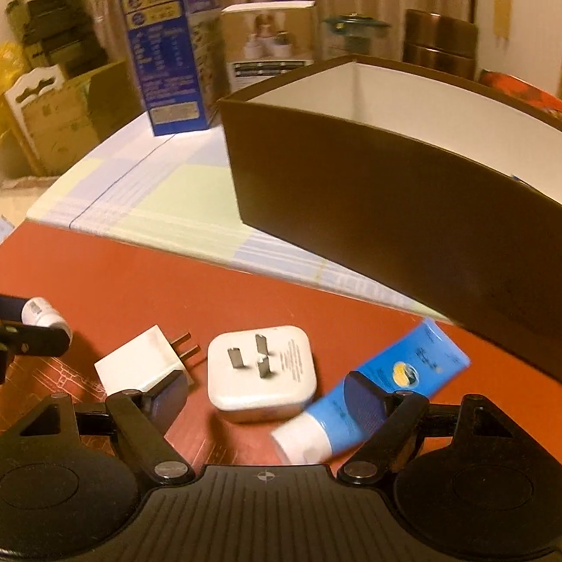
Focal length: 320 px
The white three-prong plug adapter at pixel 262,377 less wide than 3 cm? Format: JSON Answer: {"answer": false}
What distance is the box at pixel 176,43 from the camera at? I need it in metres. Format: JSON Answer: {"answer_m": 0.316}
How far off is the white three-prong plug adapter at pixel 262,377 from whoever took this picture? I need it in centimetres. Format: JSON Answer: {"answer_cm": 16.6}
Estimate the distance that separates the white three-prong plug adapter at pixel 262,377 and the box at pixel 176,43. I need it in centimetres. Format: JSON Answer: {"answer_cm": 42.4}
